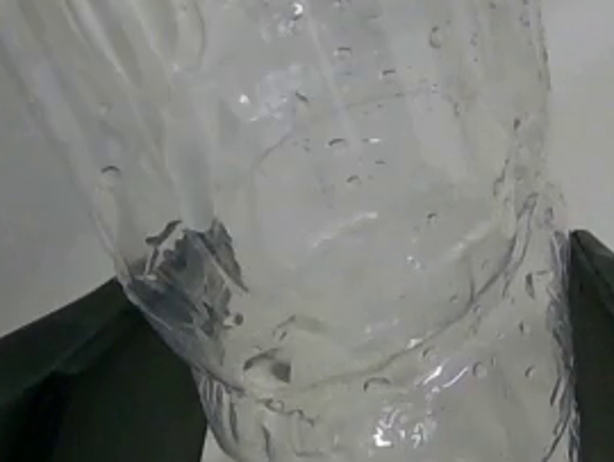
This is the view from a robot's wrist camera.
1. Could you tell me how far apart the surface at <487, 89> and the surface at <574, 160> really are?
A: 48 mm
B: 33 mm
A
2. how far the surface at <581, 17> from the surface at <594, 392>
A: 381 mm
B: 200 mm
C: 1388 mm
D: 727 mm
B
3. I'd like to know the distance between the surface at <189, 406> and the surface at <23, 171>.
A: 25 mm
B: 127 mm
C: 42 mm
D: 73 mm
B
